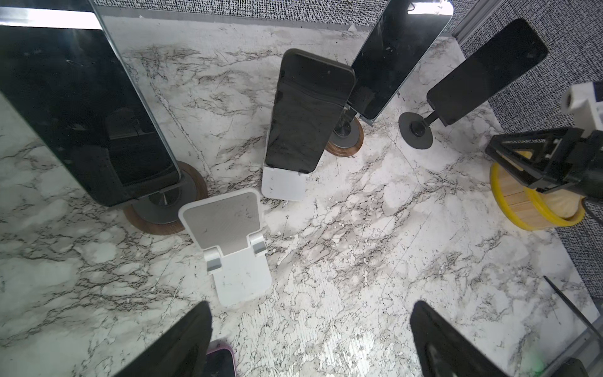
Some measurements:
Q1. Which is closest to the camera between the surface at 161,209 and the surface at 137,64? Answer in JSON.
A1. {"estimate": "surface at 161,209"}

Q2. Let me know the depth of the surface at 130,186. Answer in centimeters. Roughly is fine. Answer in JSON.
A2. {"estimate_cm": 19}

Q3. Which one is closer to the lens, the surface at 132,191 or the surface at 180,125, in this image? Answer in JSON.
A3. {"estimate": "surface at 132,191"}

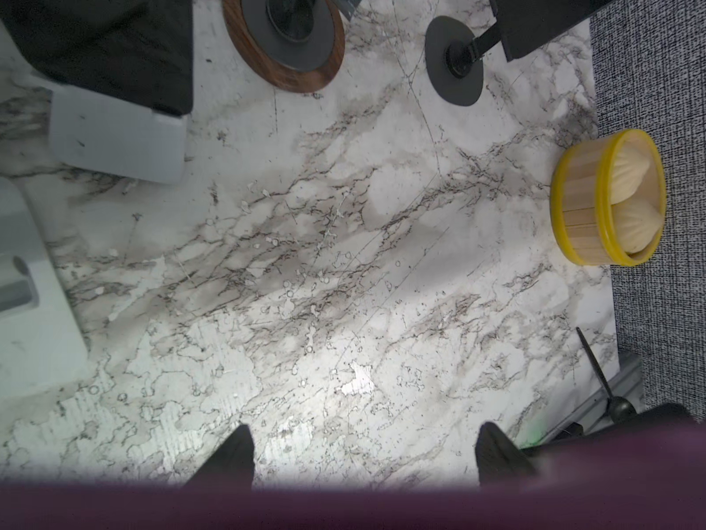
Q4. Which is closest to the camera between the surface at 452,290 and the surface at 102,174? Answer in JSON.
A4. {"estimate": "surface at 102,174"}

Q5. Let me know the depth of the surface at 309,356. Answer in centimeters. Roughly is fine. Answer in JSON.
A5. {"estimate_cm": 25}

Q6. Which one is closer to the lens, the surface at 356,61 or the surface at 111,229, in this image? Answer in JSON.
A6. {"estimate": "surface at 111,229"}

